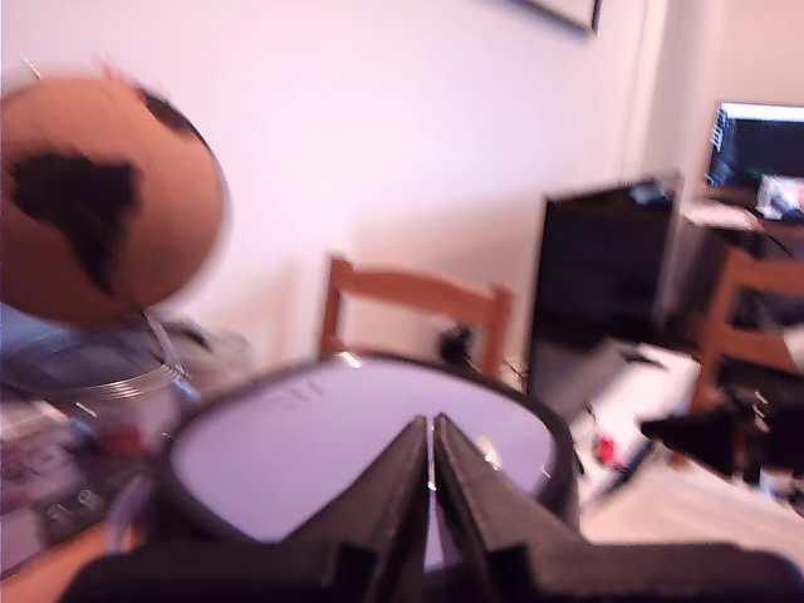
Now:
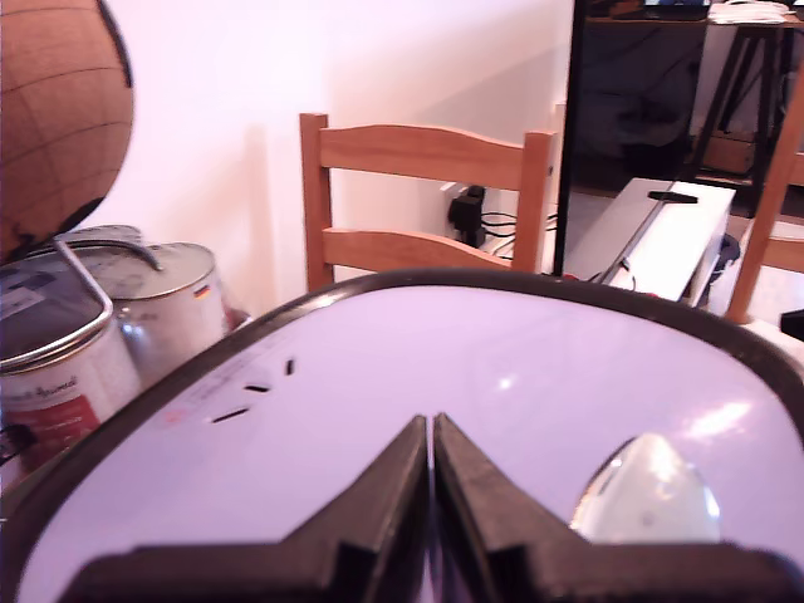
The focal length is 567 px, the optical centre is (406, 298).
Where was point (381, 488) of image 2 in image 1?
on the gripper
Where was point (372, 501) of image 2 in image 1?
on the gripper
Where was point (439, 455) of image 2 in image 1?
on the gripper
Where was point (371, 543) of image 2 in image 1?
on the gripper
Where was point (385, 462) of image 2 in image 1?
on the gripper
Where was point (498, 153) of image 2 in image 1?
[470, 298]
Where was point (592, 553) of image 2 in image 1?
on the gripper
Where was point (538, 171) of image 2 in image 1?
[498, 314]
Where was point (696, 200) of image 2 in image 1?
[663, 369]
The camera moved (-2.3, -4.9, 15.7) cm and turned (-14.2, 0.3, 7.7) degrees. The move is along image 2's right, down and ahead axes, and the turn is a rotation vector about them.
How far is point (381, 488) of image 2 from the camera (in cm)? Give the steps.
Match in image 1: it moves with the camera, so can't triangulate
Depth ≈ 9.5 cm
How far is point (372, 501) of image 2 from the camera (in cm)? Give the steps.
Match in image 1: it moves with the camera, so can't triangulate
Depth ≈ 9.1 cm
